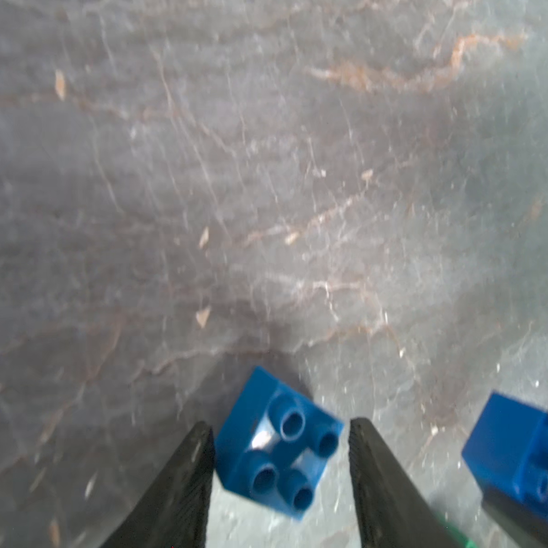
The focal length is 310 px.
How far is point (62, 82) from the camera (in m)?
0.083
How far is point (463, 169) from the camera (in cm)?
16.9
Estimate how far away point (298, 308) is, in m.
0.119
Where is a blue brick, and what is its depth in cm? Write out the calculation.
Position in the image: (277, 440)
Opposite edges: (226, 419), (322, 472)
Size in the image = √((322 - 226)² + (472 - 419)²) = 110 px
Actual size ≈ 3.7 cm
Depth = focal length × actual size / size in the image = 310 × 3.7 / 110 = 10.4 cm
